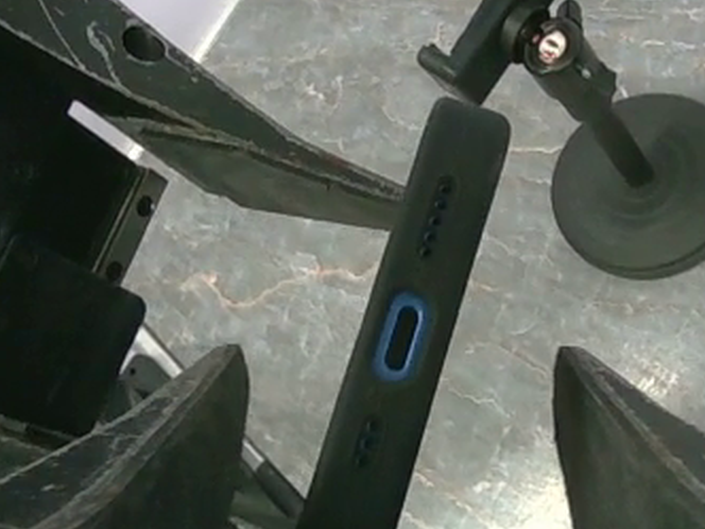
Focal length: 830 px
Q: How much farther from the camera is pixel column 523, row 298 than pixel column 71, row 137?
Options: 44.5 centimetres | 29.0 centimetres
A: 29.0 centimetres
